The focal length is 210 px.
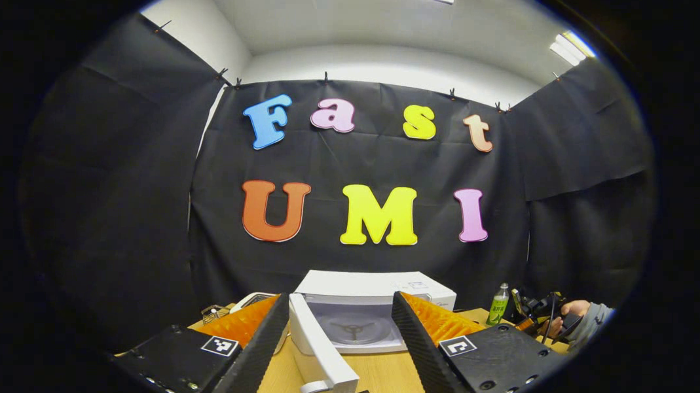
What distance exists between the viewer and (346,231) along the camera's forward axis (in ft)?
2.889

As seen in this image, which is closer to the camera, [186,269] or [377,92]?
[186,269]

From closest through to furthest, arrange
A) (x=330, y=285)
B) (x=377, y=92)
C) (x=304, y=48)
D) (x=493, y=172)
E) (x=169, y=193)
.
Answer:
1. (x=330, y=285)
2. (x=169, y=193)
3. (x=493, y=172)
4. (x=377, y=92)
5. (x=304, y=48)

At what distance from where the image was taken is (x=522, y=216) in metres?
0.883

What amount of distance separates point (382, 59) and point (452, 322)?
2.174m

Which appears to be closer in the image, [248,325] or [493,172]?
[248,325]

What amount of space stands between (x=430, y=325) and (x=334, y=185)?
0.870 meters

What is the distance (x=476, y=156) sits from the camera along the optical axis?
992mm

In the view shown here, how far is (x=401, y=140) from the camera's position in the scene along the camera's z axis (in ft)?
3.300

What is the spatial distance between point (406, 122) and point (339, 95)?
40.8cm

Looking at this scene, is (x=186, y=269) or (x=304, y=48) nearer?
(x=186, y=269)

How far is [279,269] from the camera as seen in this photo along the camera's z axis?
82.1 cm

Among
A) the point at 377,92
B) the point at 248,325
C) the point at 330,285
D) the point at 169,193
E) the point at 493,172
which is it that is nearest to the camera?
the point at 248,325

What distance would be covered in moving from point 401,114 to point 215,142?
1028mm

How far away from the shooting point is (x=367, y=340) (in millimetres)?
473

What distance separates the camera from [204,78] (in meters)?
0.787

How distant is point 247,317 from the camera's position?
91 mm

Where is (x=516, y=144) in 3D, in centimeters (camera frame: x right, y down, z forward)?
(108.9, -40.0, 101.1)

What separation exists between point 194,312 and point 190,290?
0.152m

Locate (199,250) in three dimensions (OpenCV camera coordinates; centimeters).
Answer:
(-74.6, 29.7, 80.8)

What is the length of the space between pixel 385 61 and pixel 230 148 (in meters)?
1.614

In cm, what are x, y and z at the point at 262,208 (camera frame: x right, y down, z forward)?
(-39.1, 5.8, 88.3)

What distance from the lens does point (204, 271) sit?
0.793m
